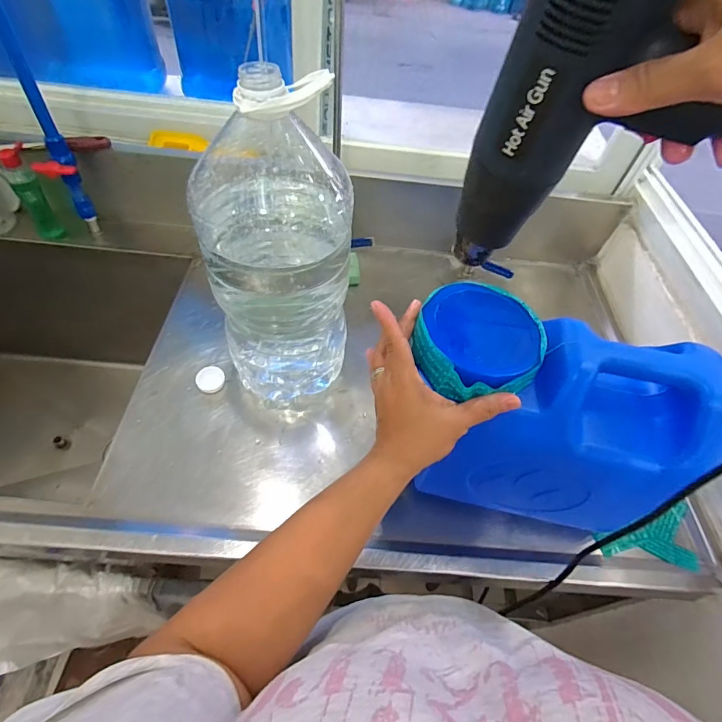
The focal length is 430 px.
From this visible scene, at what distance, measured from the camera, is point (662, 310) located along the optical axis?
0.68 meters

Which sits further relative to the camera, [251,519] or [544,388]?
[251,519]

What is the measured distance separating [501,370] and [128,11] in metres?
1.01

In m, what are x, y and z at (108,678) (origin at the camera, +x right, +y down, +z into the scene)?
(-0.139, 0.175, 0.237)

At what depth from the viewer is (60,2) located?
2.624ft

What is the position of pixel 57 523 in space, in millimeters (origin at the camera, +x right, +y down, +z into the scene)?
(-345, 183, 481)

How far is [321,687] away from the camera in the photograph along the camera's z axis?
0.21 m

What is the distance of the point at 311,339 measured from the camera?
1.943ft

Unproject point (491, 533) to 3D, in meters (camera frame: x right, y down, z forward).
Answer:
(0.171, 0.228, 0.573)

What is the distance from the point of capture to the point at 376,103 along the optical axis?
3.284ft

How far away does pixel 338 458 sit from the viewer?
1.927 ft

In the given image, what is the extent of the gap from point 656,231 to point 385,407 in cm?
63.1

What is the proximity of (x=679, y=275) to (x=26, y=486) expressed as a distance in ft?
3.97

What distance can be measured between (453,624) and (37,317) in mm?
1270

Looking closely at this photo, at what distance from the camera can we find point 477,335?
15.82 inches

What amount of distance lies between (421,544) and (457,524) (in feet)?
0.18

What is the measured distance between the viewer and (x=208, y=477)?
1.802 feet

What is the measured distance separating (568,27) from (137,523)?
58.8 cm

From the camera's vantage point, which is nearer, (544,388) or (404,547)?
(544,388)

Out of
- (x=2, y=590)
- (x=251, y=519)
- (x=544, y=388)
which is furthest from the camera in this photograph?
(x=2, y=590)

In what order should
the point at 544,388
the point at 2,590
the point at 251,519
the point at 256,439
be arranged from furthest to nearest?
the point at 2,590, the point at 256,439, the point at 251,519, the point at 544,388

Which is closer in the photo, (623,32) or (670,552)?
(623,32)

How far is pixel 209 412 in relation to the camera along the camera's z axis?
0.60m
